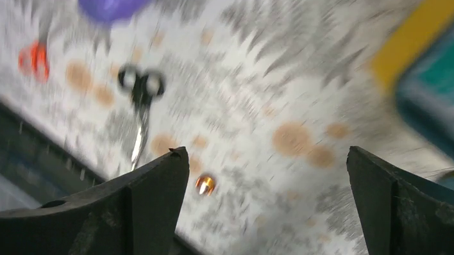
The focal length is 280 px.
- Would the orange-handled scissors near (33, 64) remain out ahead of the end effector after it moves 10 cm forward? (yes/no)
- Yes.
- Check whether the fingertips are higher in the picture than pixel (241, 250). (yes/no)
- Yes.
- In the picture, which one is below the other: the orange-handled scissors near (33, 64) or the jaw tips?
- The jaw tips appear below the orange-handled scissors near (33, 64) in the picture.
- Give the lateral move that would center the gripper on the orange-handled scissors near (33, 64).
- From here, 31.7 cm left.
